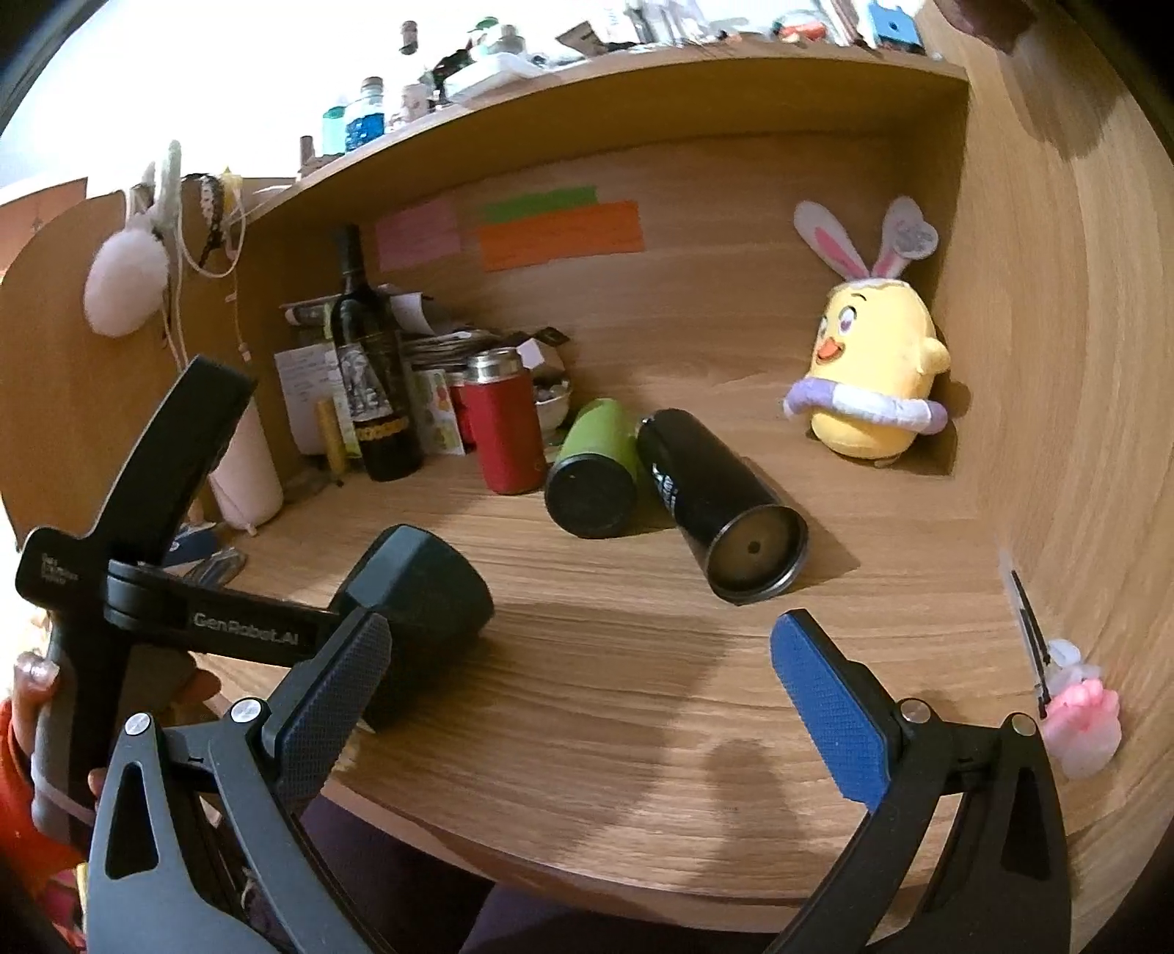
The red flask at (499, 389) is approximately 6 centimeters in width.
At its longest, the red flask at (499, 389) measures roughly 13 centimeters.
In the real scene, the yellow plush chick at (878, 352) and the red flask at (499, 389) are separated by 33 centimeters, point to point.
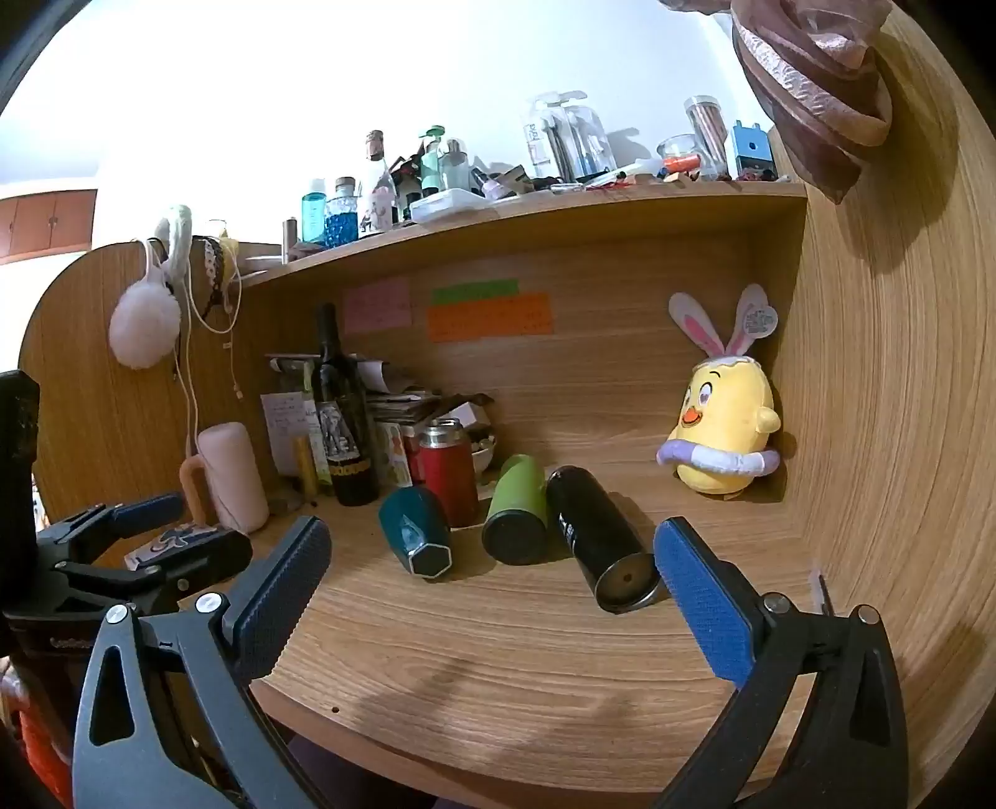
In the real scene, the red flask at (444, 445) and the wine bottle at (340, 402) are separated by 17 centimeters, point to point.
